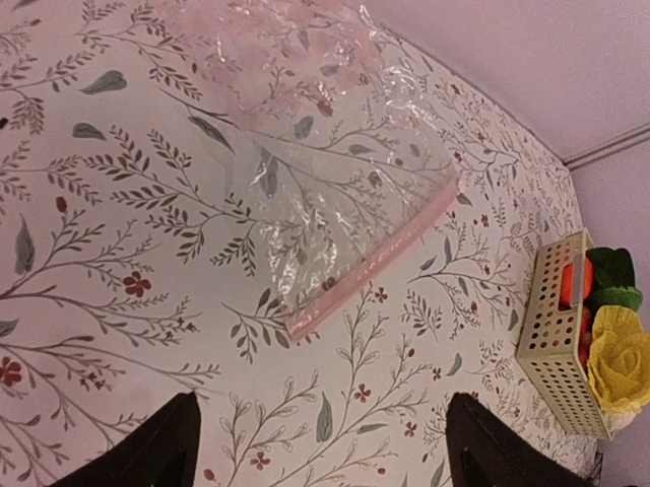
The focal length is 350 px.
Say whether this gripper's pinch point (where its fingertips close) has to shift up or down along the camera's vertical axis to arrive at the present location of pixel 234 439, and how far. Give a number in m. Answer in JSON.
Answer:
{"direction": "down", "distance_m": 0.066}

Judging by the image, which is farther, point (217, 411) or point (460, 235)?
point (460, 235)

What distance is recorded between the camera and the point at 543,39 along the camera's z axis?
0.384 metres

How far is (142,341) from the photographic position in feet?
0.541

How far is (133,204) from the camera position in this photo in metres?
0.180

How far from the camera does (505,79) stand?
0.482 m

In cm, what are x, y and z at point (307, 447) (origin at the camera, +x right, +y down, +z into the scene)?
(-0.9, 13.6, 19.7)

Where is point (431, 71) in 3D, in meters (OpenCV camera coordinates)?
(0.144, -0.219, 0.402)

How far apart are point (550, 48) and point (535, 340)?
429mm

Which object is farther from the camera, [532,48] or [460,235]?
[532,48]

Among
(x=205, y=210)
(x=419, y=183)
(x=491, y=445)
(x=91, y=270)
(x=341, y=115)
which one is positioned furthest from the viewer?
(x=419, y=183)

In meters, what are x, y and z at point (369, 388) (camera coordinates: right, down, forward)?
(0.035, 0.108, 0.234)

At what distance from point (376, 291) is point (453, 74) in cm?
36.6

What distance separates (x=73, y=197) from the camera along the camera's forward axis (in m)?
0.161

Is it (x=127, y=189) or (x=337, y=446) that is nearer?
(x=127, y=189)

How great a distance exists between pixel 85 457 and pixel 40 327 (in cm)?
7.3

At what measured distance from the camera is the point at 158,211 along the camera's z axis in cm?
18.7

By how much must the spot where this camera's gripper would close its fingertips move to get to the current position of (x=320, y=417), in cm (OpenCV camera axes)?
(-0.1, 6.6, 11.5)

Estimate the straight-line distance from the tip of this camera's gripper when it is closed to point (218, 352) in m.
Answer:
0.111

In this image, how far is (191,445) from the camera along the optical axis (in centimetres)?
9.1

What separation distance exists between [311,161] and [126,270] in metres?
0.153

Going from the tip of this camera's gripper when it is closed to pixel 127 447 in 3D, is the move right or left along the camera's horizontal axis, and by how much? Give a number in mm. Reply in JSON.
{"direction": "left", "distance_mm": 45}

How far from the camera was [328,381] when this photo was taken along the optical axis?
0.718ft

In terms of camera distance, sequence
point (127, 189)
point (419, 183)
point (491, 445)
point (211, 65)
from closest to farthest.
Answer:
point (491, 445) → point (127, 189) → point (211, 65) → point (419, 183)

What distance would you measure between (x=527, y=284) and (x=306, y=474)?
0.368 metres

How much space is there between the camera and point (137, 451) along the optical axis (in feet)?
0.199

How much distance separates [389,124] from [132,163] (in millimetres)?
235
